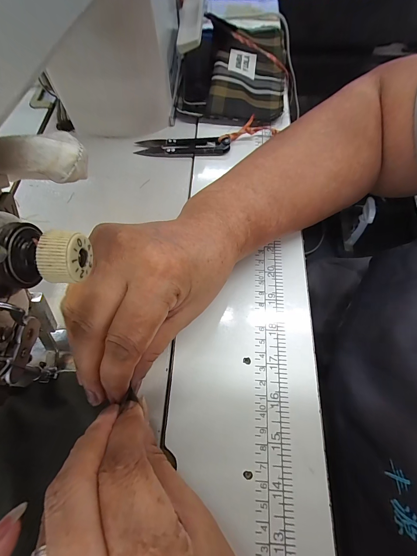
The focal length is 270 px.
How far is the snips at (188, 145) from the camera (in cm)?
29.2
